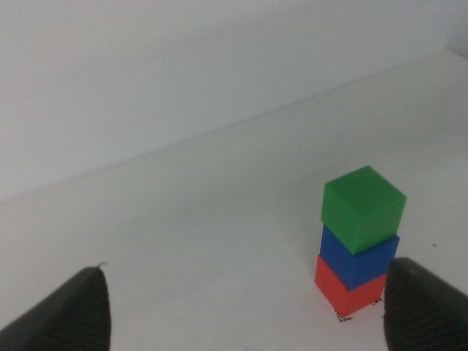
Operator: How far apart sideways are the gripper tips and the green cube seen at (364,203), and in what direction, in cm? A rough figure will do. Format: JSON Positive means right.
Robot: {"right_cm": 11}
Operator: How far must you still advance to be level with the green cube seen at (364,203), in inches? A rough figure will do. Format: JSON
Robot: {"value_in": 10}
